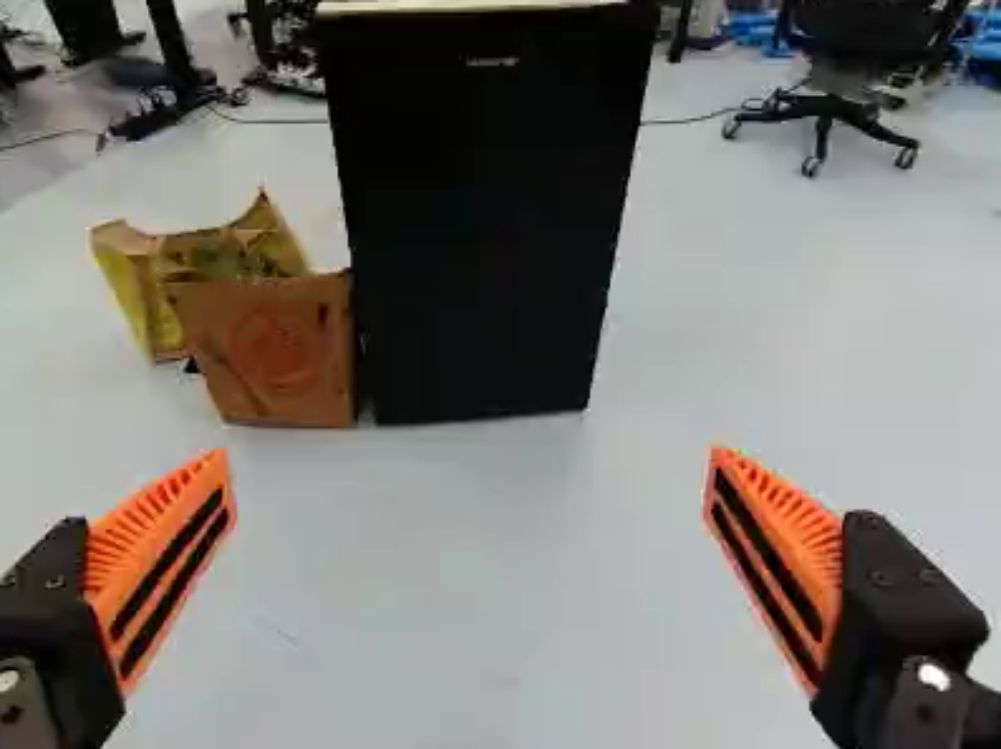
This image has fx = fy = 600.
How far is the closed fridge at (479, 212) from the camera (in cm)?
94.3
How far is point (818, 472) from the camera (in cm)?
112.8
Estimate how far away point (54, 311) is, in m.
1.533
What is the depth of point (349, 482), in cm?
112.2
